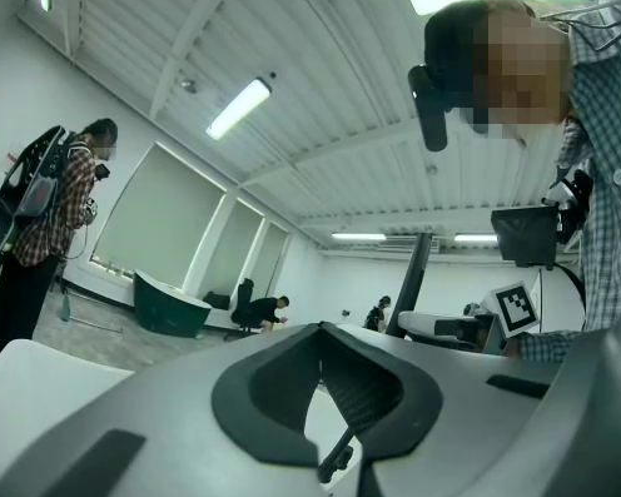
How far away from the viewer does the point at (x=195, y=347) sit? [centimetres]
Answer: About 235.3 cm
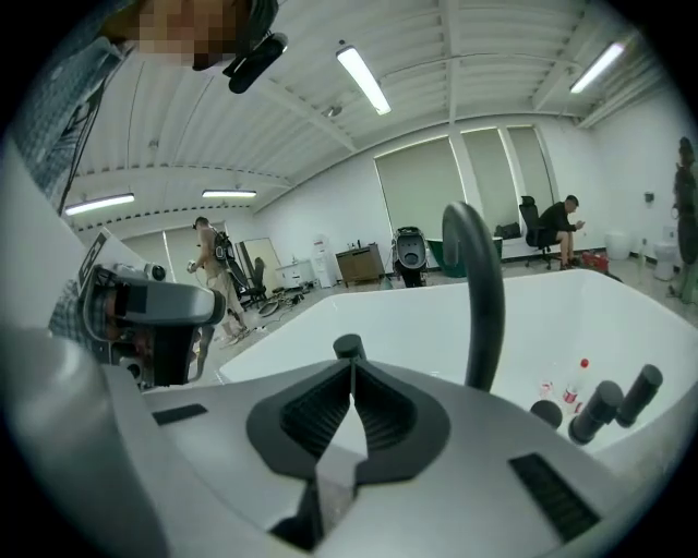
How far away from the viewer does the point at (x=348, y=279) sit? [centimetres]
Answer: About 373.0 cm
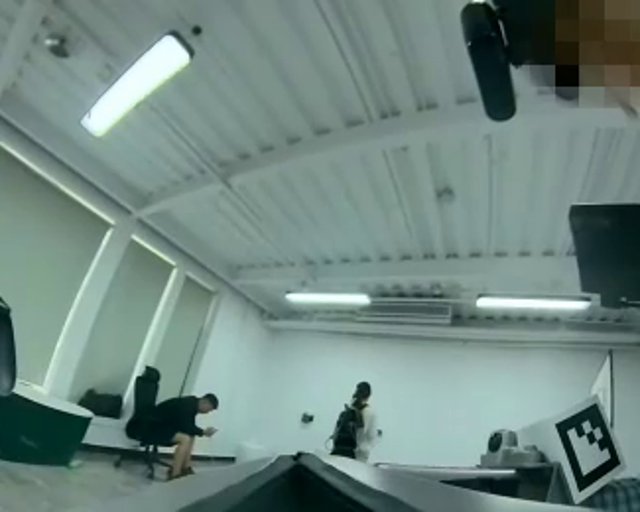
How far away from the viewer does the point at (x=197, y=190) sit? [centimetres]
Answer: About 274.7 cm
